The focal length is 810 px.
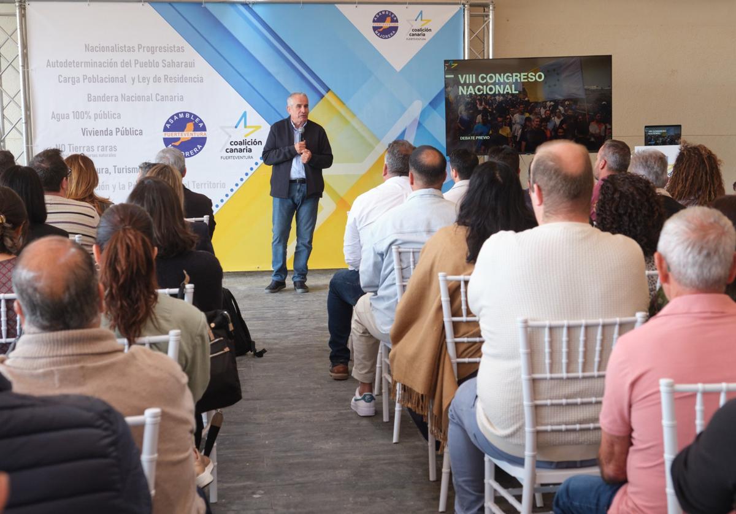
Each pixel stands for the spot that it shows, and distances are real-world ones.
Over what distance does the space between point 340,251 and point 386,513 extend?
5.04 m

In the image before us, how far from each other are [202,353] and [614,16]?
708cm

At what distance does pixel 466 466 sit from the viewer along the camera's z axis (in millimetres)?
2523

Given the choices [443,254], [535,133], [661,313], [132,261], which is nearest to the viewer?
[661,313]

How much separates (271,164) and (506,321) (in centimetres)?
515

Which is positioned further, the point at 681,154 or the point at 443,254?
the point at 681,154

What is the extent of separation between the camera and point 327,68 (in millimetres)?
7555

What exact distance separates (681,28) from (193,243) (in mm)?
6899

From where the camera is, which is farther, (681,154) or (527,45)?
(527,45)

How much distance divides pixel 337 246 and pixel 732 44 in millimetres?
4579

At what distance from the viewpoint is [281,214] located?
7184 mm

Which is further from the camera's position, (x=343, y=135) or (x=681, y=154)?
(x=343, y=135)

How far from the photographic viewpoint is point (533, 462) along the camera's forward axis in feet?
6.93

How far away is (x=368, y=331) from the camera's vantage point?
158 inches

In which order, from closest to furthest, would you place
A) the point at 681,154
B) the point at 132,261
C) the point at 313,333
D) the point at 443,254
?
1. the point at 132,261
2. the point at 443,254
3. the point at 681,154
4. the point at 313,333

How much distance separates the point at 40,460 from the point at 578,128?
6637 mm

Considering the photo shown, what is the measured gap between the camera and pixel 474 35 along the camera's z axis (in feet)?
25.3

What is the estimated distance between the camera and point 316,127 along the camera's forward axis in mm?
7066

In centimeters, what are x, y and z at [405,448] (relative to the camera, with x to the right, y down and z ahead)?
(16, 83, 350)

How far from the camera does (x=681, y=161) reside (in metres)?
4.23

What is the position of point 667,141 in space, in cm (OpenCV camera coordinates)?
(302, -117, 815)

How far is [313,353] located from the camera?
199 inches

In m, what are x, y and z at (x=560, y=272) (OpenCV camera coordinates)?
(0.50, 0.04, 2.11)
